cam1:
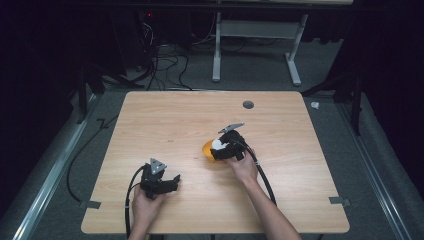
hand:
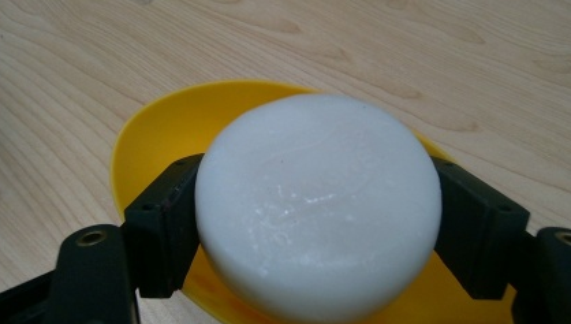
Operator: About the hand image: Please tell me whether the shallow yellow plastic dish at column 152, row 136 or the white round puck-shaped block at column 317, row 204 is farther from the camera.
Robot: the shallow yellow plastic dish
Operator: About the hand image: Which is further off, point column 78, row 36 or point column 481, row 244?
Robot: point column 78, row 36
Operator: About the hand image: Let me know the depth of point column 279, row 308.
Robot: 6.3cm
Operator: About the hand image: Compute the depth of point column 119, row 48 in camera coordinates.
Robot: 18.8cm
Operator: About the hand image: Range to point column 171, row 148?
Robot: 11.0cm
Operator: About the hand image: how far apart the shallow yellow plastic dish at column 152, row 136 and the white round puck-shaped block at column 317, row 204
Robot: 6.9cm
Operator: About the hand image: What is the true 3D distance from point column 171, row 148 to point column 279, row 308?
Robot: 7.2cm
